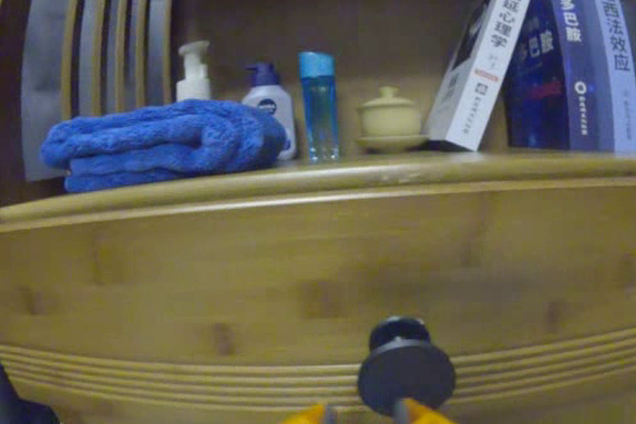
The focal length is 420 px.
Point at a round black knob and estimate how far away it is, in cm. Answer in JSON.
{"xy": [406, 366], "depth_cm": 15.1}
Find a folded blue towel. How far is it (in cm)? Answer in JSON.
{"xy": [163, 142], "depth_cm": 25.3}
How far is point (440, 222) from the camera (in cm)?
20.3
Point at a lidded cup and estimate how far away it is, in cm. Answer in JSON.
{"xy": [390, 118], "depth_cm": 42.9}
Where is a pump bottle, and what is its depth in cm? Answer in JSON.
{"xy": [195, 73], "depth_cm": 44.2}
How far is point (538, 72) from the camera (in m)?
0.40
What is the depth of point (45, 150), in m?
0.24
